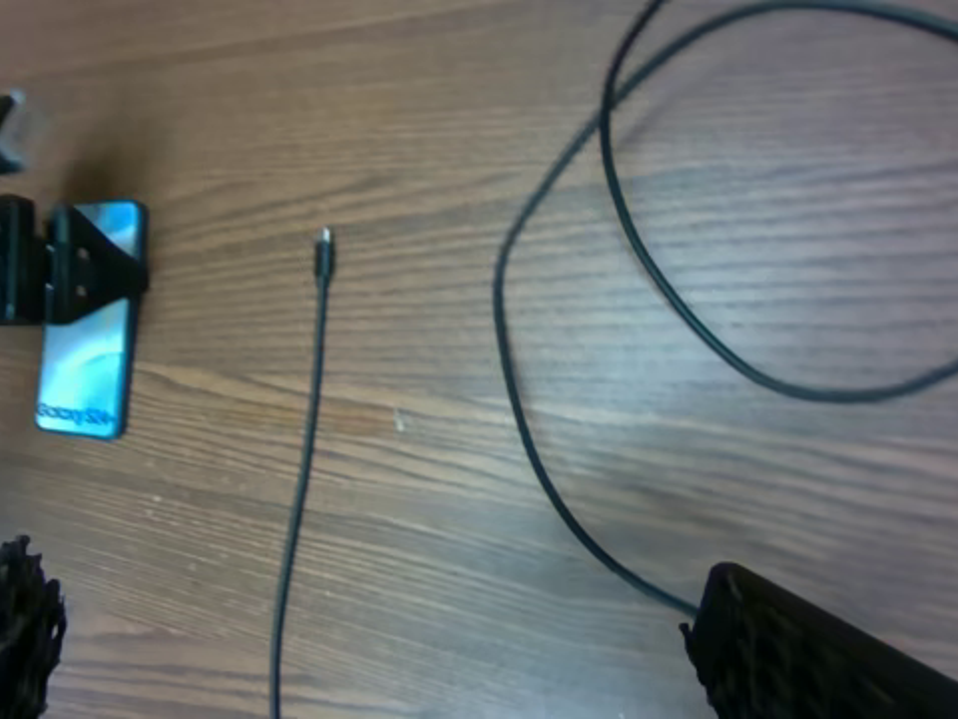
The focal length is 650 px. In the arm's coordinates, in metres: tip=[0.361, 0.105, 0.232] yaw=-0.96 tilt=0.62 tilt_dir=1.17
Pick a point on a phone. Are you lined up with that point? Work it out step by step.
Phone: pixel (84, 380)
Spot straight below the gripper: (560, 468)
Offset right in the image ≈ -0.301 m
Offset up in the image ≈ 0.046 m
Image right, in the arm's axes = (cos(yaw), sin(yaw)) = (cos(-0.96), sin(-0.96)) = (0.574, -0.819)
Image up, in the arm's axes = (-sin(yaw), cos(yaw)) = (0.819, 0.574)
Move = offset right × image right + offset up × image up = -0.301 × (0.574, -0.819) + 0.046 × (0.819, 0.574) = (-0.135, 0.273) m
Target = tip + move = (0.361, 0.105) + (-0.135, 0.273) = (0.226, 0.378) m
Distance to move = √((-0.135)² + 0.273²) = 0.305 m
Lined up (within 0.02 m)? 0.305 ≥ 0.02, so no
